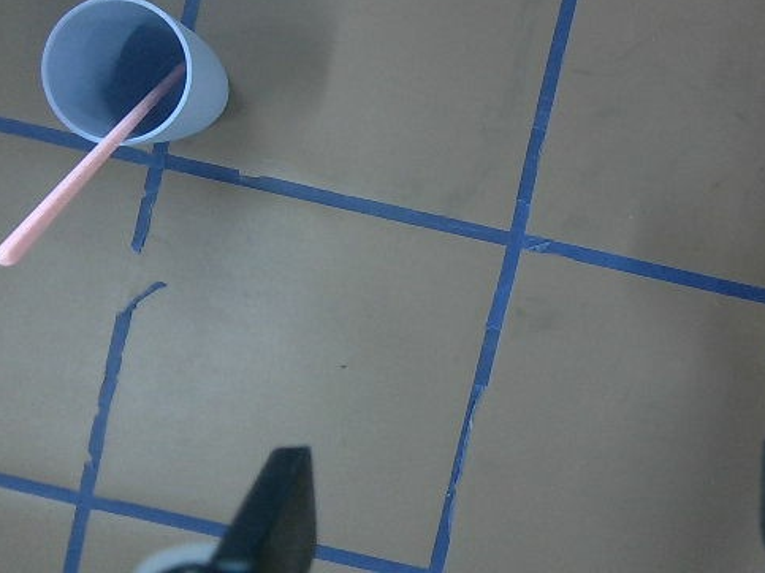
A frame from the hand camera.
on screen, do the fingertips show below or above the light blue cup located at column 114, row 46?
Below.
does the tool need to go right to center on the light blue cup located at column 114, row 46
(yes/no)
No.
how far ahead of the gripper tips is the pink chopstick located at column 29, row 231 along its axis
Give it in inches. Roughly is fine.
6 inches.
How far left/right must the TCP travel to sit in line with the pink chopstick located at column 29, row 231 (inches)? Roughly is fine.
8 inches to the left.
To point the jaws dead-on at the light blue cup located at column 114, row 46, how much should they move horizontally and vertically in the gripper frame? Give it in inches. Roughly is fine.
9 inches to the left, 4 inches up.
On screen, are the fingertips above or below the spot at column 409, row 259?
Below.
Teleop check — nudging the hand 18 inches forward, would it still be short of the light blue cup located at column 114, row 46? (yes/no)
No.
